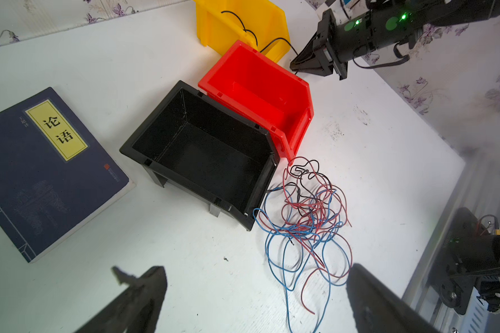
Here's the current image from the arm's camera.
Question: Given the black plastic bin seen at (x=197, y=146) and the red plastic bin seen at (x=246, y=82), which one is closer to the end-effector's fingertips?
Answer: the black plastic bin

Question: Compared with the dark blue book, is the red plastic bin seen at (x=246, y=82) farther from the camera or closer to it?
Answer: farther

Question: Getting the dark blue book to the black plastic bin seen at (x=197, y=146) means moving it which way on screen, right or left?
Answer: right

